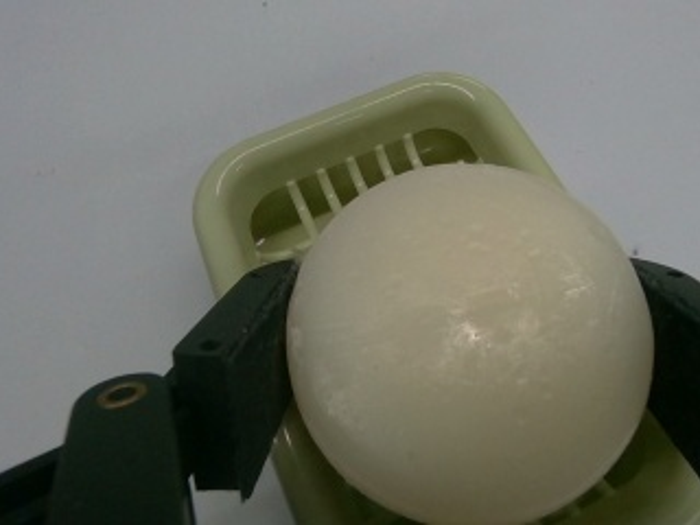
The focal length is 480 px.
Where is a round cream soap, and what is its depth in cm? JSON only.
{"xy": [471, 333], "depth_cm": 7.0}
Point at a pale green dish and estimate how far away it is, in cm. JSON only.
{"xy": [436, 119], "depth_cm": 13.1}
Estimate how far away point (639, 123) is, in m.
0.161
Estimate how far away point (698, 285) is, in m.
0.083
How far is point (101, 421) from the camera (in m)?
0.059
